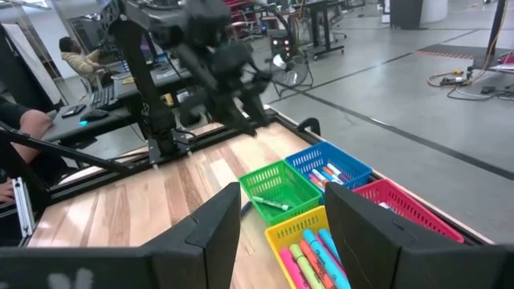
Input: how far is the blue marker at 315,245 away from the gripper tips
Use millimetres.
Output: 328 mm.
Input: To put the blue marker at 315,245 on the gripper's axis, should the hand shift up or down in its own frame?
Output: Down.
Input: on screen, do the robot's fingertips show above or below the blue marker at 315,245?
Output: Above.
